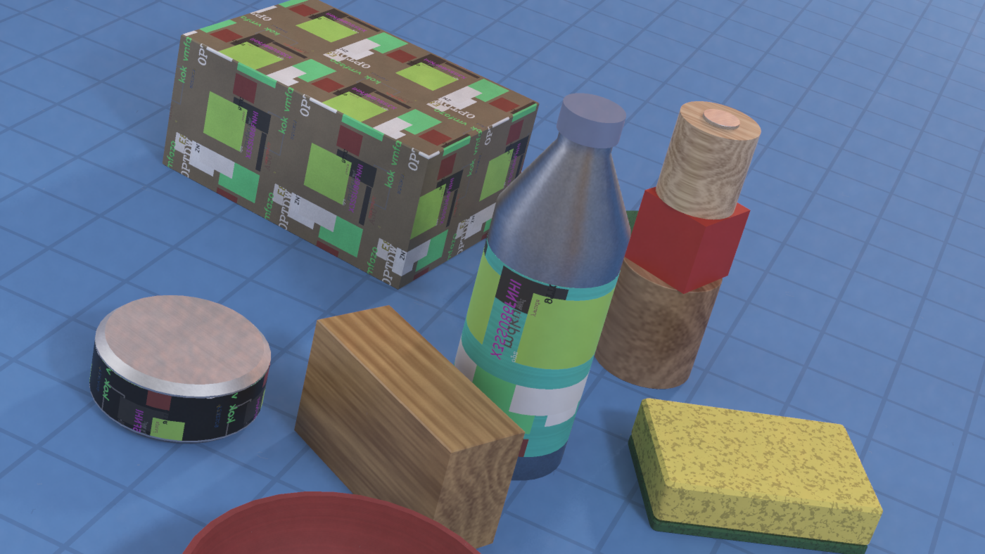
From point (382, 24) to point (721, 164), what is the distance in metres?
0.498

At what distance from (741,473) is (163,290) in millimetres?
326

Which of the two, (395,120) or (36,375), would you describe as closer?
(36,375)

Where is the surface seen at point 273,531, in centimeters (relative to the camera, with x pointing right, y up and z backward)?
(-9.3, -10.8, -70.7)

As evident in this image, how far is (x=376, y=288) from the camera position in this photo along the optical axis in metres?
0.963

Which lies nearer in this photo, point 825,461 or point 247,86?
point 825,461

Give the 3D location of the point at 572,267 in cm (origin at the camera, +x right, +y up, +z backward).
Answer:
(3.7, 0.4, -77.2)

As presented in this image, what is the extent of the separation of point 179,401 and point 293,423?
72mm

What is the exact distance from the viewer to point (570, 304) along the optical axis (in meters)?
0.783

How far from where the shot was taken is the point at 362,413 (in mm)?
778

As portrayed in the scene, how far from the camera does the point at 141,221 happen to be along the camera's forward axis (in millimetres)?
967

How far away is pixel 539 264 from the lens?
77.3 centimetres

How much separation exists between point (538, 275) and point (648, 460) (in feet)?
0.422

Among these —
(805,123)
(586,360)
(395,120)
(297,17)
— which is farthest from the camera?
(805,123)

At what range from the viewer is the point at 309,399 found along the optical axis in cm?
81.2

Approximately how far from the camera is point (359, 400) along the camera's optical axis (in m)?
0.778

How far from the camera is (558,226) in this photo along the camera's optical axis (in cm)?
76.7
